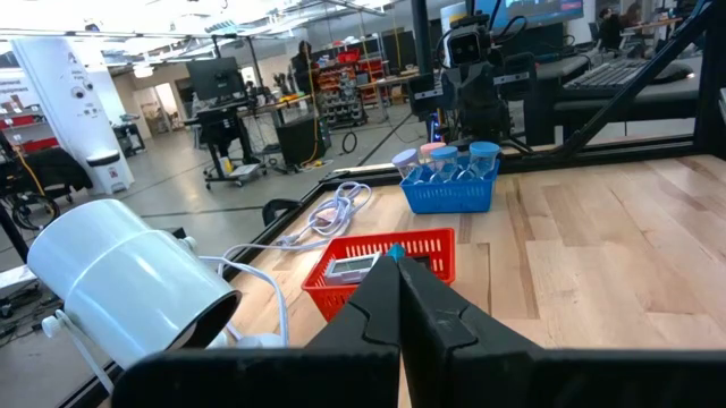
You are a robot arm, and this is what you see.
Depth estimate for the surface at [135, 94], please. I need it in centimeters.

Maybe 513.0 cm.

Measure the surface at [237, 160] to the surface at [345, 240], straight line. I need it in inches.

Best guess: 183.1 in.

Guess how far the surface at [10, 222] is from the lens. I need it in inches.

Approximately 111.4 in.

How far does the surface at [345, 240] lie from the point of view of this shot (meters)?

Close to 0.456 m.

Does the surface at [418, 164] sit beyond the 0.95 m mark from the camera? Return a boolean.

False

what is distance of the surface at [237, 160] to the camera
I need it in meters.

The surface at [237, 160] sits about 4.758 m away.

